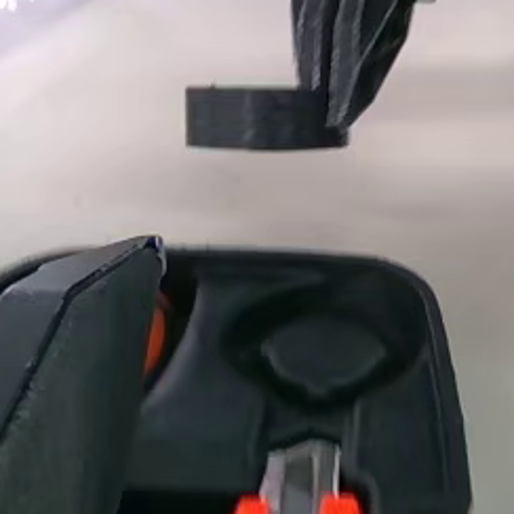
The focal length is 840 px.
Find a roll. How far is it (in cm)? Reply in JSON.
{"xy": [262, 114], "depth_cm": 25.8}
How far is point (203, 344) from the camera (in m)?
0.235
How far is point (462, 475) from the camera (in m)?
0.188
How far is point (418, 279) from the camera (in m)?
0.250
